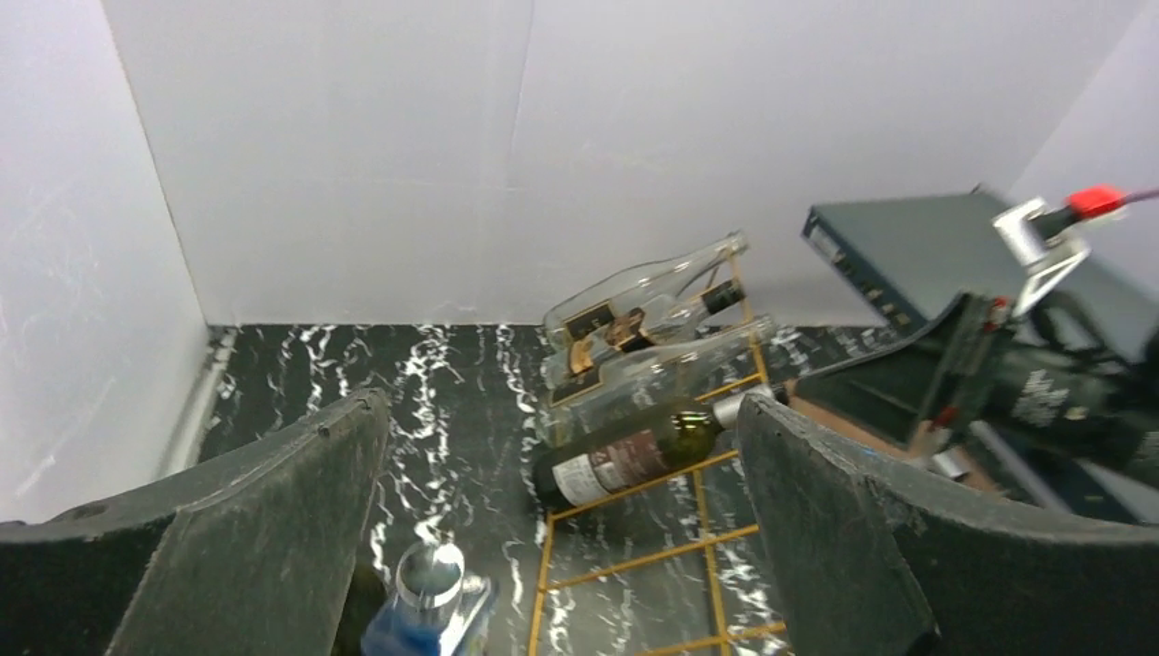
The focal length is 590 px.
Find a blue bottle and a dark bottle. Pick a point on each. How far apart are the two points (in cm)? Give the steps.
Blue bottle: at (432, 618), depth ≈ 30.0 cm
Dark bottle: at (662, 438), depth ≈ 59.2 cm
Difference across the image ≈ 16.8 cm
Depth difference = 59.2 − 30.0 = 29.2 cm
Straight-line distance = √(difference across the image² + depth difference²) = √(16.8² + 29.2²) = 33.7 cm
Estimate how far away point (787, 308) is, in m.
1.026
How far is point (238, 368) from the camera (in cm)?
77.2
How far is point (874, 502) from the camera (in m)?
0.086
